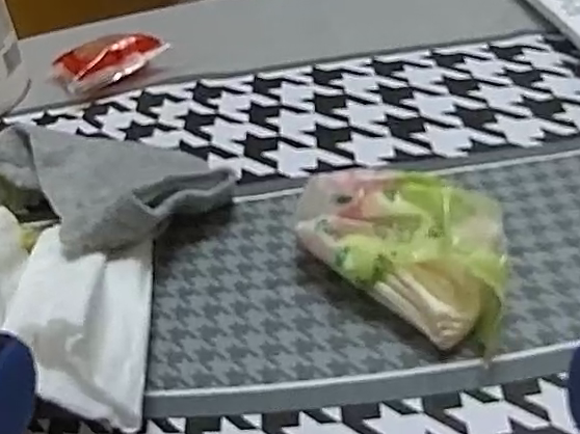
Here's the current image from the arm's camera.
[request] The green plastic packet located at (403, 238) would end up on which side, right or left, if the picture were turned through 180°?
(A) right
(B) left
[reply] (B) left
[request] With the camera turning leftward, would whatever is at the centre of the current view leave the shot later or earlier than the white cloth located at (29, 292)?
(A) earlier
(B) later
[reply] (A) earlier
